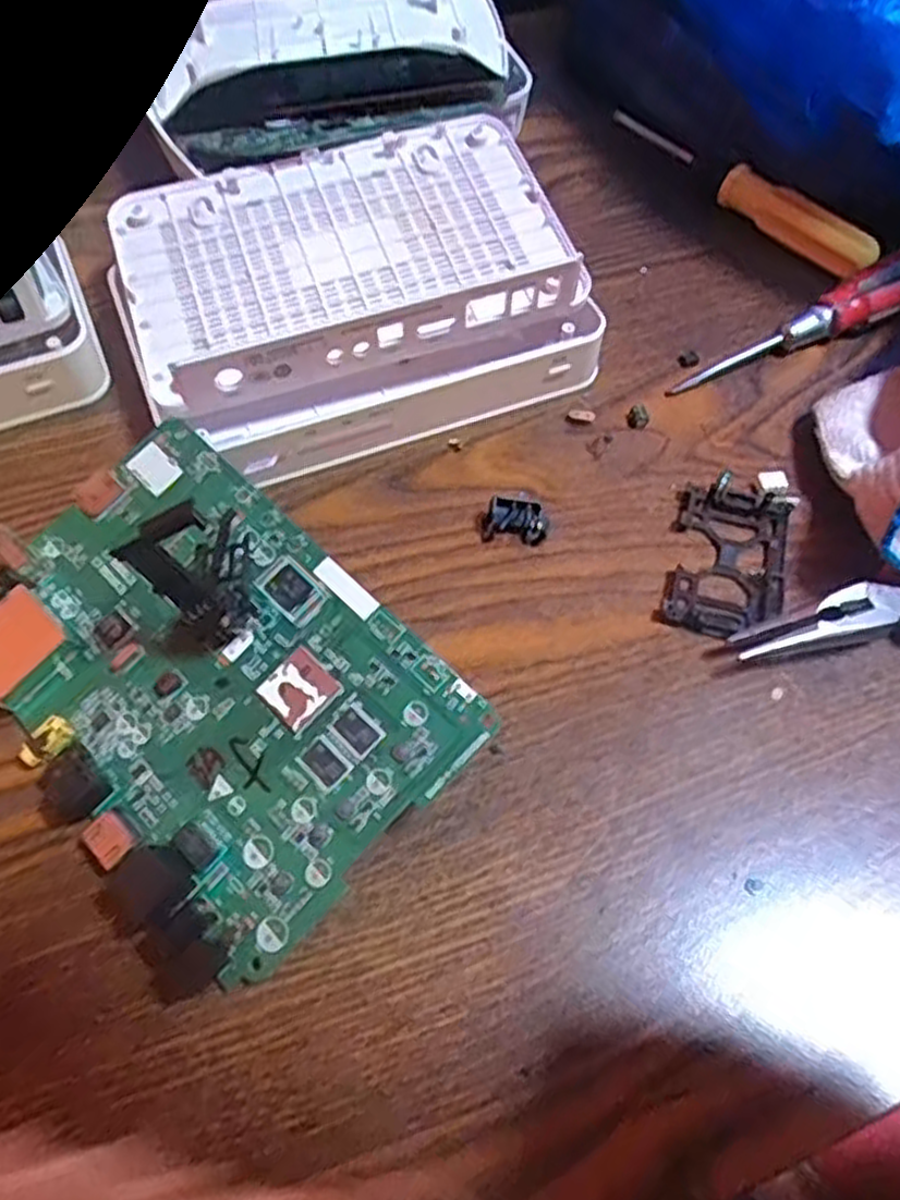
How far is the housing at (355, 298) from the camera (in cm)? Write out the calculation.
Edge pixels: (135, 368), (570, 235)
True size parallel to the image plane ≈ 18.7 cm
Apparent size = √((570 − 135)² + (368 − 235)²) = 455 px
Focal length ≈ 840 px
Depth = focal length × true size ÷ apparent size = 840 × 18.7 ÷ 455 = 34.5 cm
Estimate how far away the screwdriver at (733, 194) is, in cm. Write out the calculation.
Edge pixels: (612, 114), (869, 265)
True size parallel to the image plane ≈ 14.8 cm
Apparent size = √((869 − 612)² + (265 − 114)²) = 298 px
Depth = focal length × true size ÷ apparent size = 840 × 14.8 ÷ 298 = 41.7 cm
